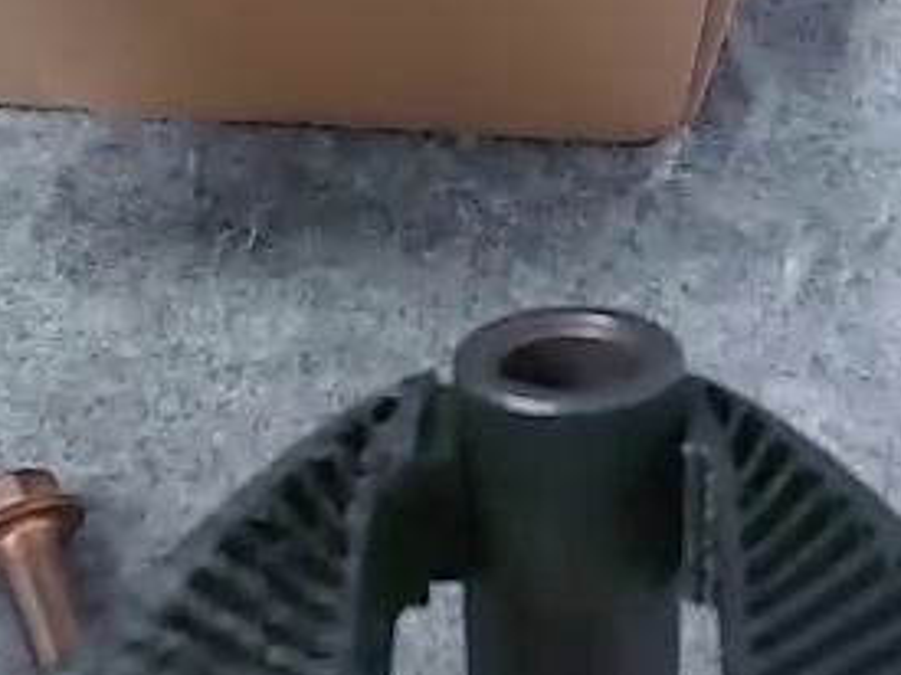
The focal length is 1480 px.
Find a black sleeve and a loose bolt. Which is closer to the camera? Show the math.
Black sleeve: pixel (571, 542), depth ≈ 12.3 cm
Loose bolt: pixel (27, 555), depth ≈ 23.2 cm
Comparison: 12.3 < 23.2
Closer to the camera: black sleeve
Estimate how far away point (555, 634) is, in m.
0.127
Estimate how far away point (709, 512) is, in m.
0.113
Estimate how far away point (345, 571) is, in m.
0.102
